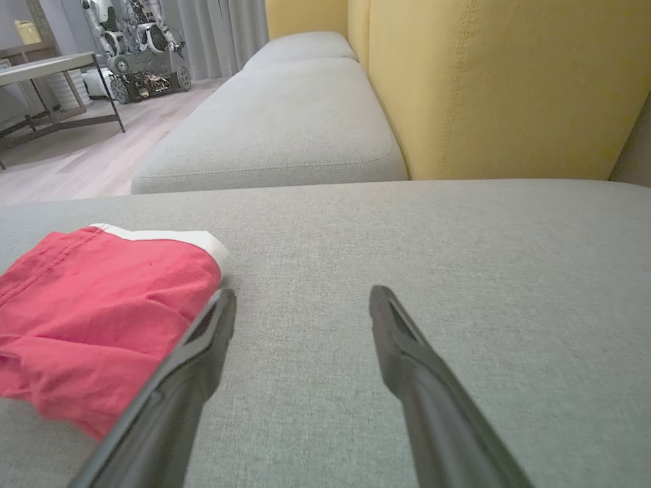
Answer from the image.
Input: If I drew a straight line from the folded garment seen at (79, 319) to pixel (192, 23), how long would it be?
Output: About 3904 millimetres.
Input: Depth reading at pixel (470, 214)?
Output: About 370 millimetres.
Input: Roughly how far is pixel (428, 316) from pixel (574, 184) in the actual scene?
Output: About 340 millimetres.
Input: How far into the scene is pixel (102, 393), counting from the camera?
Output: About 171 millimetres.
